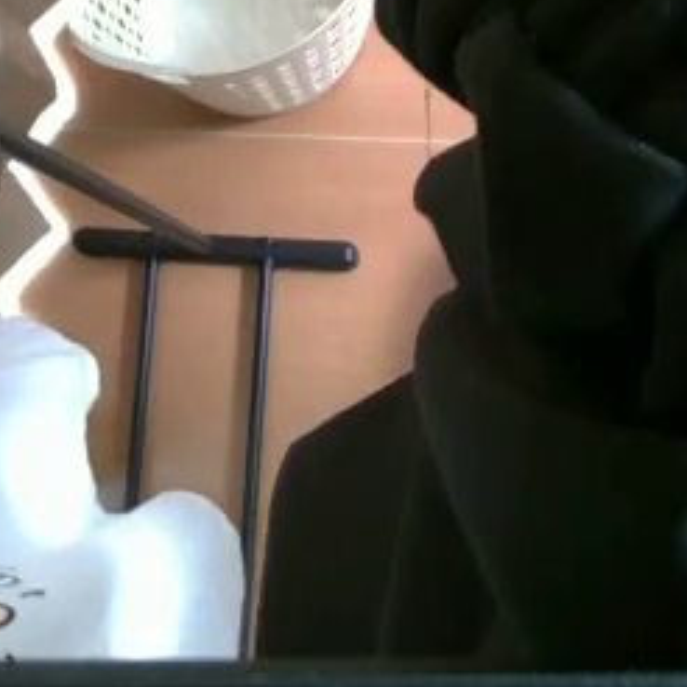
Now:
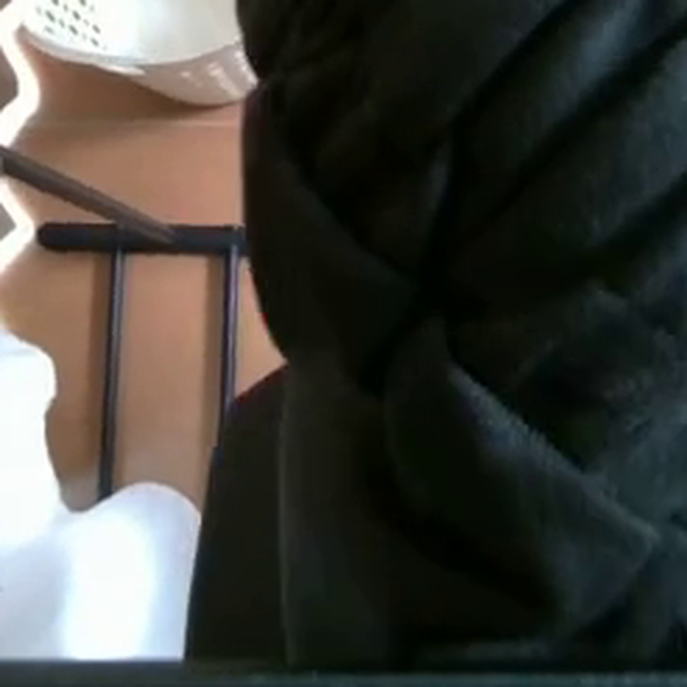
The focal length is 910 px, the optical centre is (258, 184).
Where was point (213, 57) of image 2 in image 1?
[259, 69]
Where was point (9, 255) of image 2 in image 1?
[43, 258]
